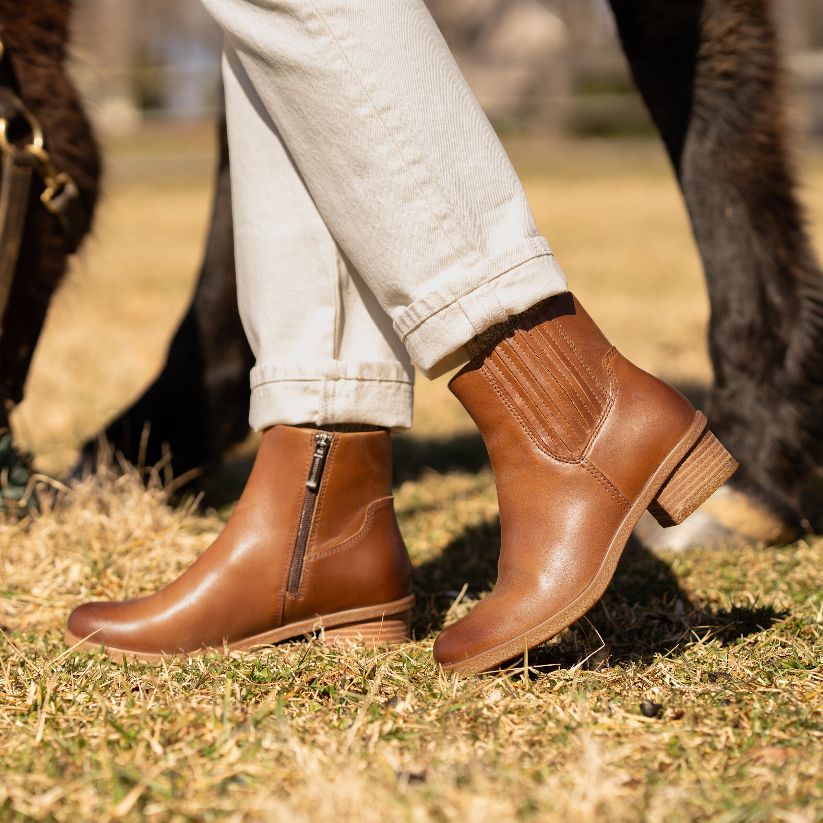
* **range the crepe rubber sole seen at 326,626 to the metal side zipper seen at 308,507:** 10.1 centimetres.
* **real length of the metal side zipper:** 12.9 centimetres.
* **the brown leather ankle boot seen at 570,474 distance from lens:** 94.8 centimetres.
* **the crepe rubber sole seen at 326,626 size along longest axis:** 27.3 centimetres.
